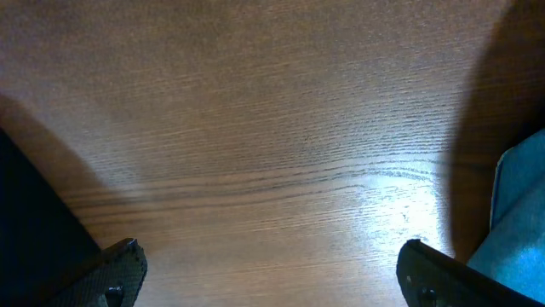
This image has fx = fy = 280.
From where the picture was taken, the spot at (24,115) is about 205 millimeters away.
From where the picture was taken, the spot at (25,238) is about 203 millimeters away.
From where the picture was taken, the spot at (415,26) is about 178 millimeters away.
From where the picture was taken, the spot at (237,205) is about 230 millimeters away.
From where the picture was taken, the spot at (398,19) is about 176 millimeters away.
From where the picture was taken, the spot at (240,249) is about 248 millimeters away.
